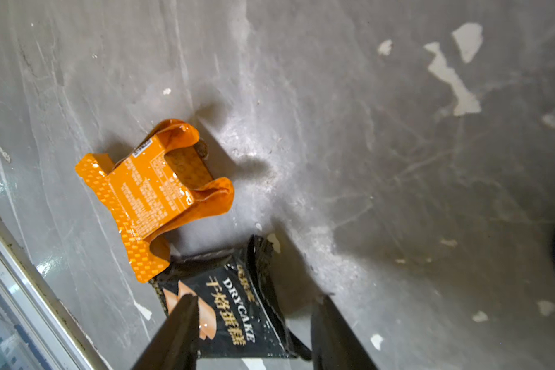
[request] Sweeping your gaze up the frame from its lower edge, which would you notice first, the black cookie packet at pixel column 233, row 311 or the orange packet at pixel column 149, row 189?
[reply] The black cookie packet.
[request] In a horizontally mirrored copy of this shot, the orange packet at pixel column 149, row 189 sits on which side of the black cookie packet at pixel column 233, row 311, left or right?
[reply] Right.
